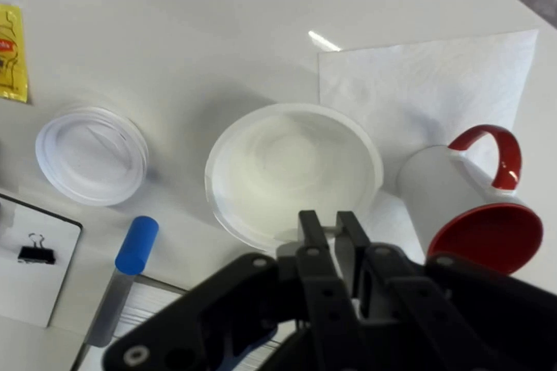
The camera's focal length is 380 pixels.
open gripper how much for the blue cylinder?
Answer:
Close to 0.028 metres.
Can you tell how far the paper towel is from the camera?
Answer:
About 0.335 metres.
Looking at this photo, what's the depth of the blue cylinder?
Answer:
The blue cylinder sits about 0.392 metres away.
